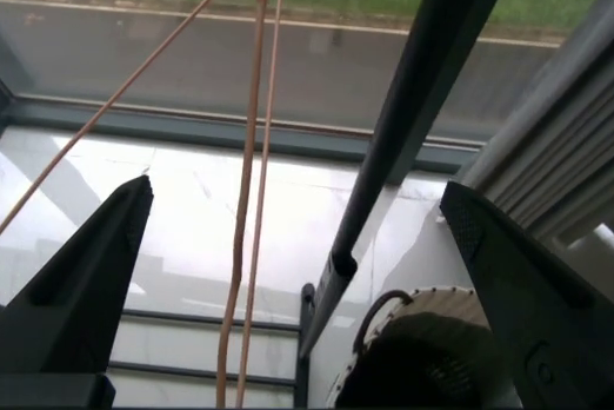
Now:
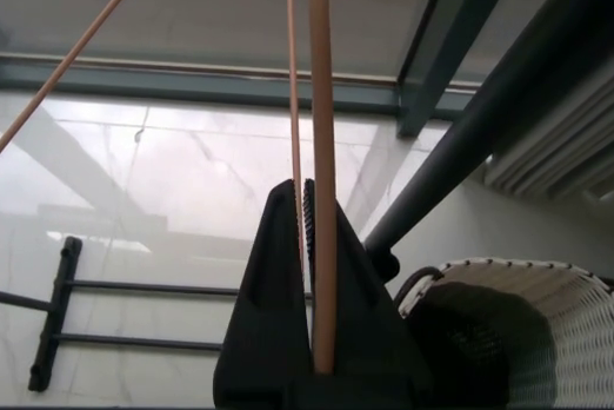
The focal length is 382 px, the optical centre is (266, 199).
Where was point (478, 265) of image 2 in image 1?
[443, 293]
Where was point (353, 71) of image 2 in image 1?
[344, 124]
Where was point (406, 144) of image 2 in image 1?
[391, 192]
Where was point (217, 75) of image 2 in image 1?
[219, 123]
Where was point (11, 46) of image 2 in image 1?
[35, 89]
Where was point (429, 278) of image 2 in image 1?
[399, 301]
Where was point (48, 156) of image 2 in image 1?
[59, 187]
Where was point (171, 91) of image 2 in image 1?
[177, 134]
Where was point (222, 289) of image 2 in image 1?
[207, 317]
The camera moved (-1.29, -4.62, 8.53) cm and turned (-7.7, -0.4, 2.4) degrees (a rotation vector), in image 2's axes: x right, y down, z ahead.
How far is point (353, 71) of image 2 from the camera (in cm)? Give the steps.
In image 1: (344, 124)
Lens distortion: small
Without the rotation = (344, 124) rotated by (7.7, 0.4, -2.4) degrees = (345, 65)
Shift in x = 345 − 353 = -8 px, too small to triangulate
Depth by eye ≈ 115.9 cm
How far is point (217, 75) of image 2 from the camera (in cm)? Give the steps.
In image 1: (219, 123)
Lens distortion: small
Without the rotation = (219, 123) rotated by (7.7, 0.4, -2.4) degrees = (216, 70)
Shift in y = 70 − 75 = -5 px, too small to triangulate
Depth by eye ≈ 120.8 cm
